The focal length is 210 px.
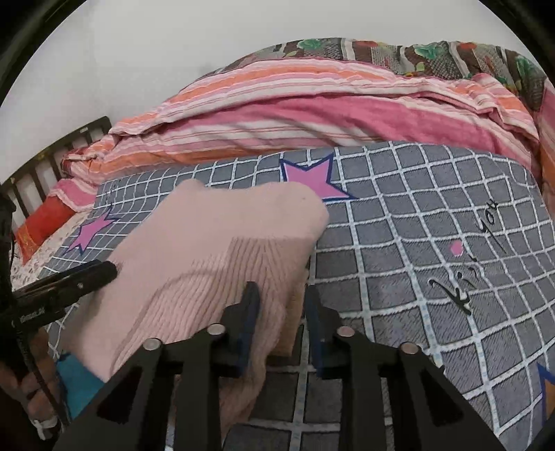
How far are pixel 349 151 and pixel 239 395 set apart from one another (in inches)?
12.42

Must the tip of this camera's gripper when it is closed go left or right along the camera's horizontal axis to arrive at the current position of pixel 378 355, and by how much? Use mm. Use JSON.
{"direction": "right", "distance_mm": 36}

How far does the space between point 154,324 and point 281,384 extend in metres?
0.083

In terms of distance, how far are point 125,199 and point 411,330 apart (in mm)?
554

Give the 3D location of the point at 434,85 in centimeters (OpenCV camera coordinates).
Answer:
(25.8, -25.5, 22.2)

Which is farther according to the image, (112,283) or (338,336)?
(112,283)

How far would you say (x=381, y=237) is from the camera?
0.199m

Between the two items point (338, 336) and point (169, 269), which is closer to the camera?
point (338, 336)

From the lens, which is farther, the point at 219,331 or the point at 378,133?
the point at 378,133

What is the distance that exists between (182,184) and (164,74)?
0.690m

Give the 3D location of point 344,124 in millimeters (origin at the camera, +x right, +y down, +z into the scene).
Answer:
(97, -172, 288)

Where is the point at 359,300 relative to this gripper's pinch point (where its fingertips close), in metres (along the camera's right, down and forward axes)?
(0.057, 0.011, 0.018)

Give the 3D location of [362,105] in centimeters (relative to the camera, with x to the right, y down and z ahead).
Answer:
(12.4, -20.1, 26.8)

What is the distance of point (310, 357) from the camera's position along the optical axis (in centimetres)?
11.8

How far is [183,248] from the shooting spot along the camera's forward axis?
0.161 m

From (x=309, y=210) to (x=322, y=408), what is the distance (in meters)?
0.150

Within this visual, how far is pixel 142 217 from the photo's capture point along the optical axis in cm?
34.3

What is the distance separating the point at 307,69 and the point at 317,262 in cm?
33.9

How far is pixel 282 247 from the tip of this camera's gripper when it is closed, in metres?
0.034

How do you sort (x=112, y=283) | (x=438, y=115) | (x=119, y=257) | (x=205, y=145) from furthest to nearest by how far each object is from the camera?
1. (x=205, y=145)
2. (x=438, y=115)
3. (x=119, y=257)
4. (x=112, y=283)

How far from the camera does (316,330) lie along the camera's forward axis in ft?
0.277

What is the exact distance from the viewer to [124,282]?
0.131m

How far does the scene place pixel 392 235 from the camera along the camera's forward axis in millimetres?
197

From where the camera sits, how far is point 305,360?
116 mm

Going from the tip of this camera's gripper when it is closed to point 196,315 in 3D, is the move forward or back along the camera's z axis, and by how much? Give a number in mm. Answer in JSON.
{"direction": "back", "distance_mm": 21}

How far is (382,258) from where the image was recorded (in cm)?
17.6

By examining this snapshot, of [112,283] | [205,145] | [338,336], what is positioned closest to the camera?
[338,336]
